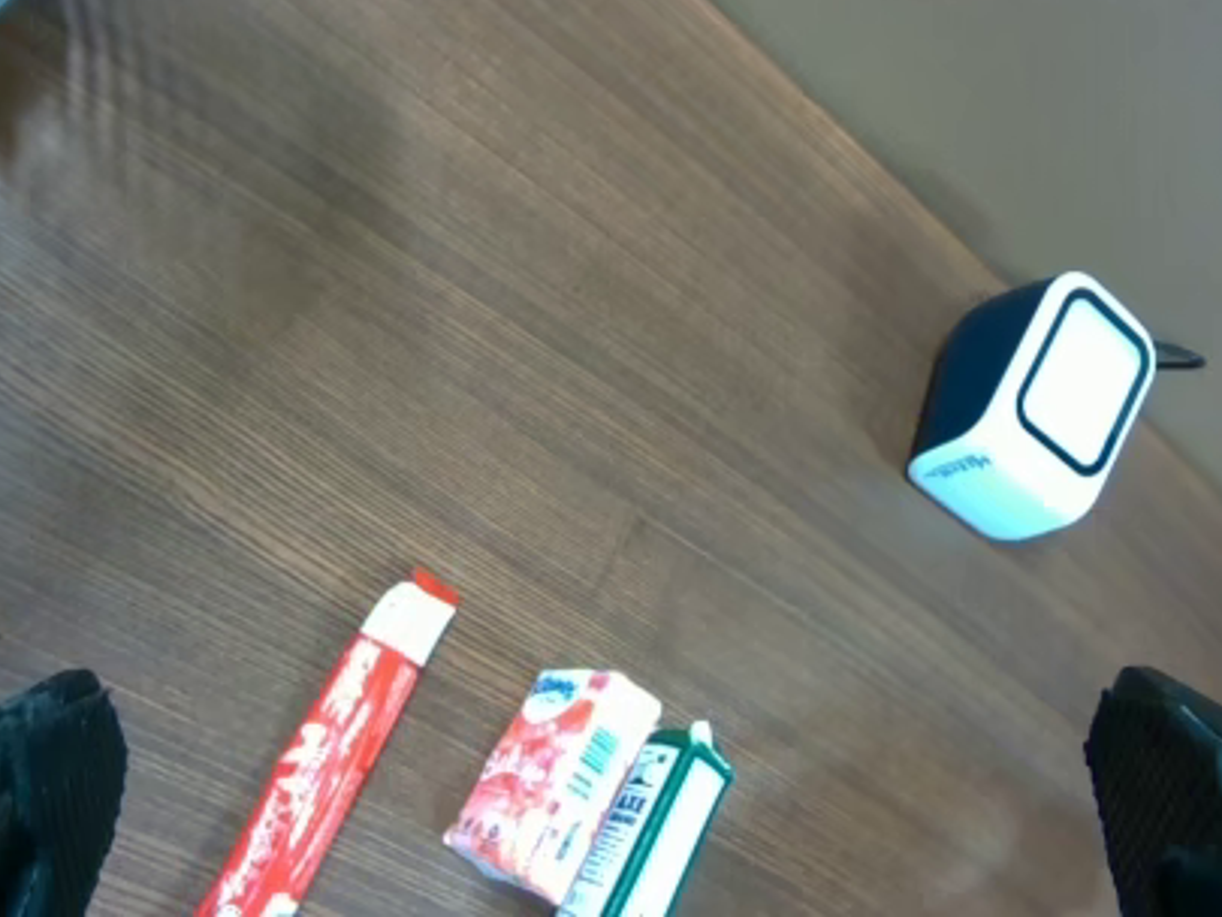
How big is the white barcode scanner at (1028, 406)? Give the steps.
Physical span ≈ 14.2 cm
Edge pixels: (969, 524), (1091, 281)
Span in pixels = √((1091 − 969)² + (524 − 281)²) = 272 px
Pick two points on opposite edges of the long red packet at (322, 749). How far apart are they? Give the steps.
Physical span ≈ 2.8 cm
Edge pixels: (296, 735), (367, 774)
Span in pixels = √((367 − 296)² + (774 − 735)²) = 81 px
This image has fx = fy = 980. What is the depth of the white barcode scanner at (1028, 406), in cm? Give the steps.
Depth = focal length × physical span / span in pixels = 980 × 14.2 / 272 = 51.2 cm
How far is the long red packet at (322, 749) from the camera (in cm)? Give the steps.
Depth = focal length × physical span / span in pixels = 980 × 2.8 / 81 = 33.9 cm
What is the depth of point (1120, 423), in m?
0.513
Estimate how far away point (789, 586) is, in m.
0.463
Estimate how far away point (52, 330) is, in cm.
32.6
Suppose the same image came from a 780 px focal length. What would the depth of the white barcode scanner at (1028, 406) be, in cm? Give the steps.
Depth = focal length × physical span / span in pixels = 780 × 14.2 / 272 = 40.7 cm
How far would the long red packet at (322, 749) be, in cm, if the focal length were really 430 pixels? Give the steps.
Depth = focal length × physical span / span in pixels = 430 × 2.8 / 81 = 14.9 cm
